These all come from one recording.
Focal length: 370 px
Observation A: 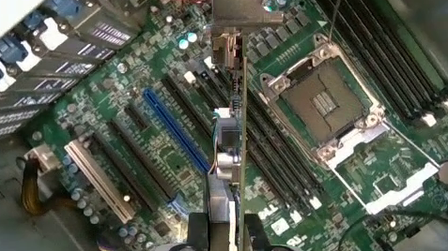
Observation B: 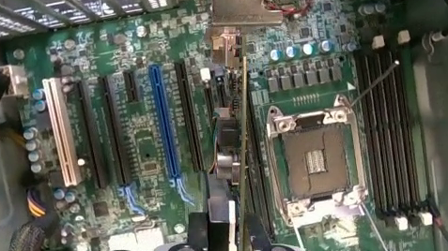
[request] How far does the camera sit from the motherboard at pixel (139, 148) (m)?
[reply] 0.302 metres
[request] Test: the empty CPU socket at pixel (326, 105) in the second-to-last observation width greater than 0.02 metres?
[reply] yes
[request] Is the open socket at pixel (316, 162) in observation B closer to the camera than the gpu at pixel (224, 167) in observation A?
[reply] no
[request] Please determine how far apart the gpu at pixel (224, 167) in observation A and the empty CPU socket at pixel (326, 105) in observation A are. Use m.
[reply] 0.191 metres
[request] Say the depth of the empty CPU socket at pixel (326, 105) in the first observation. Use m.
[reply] 0.314 metres
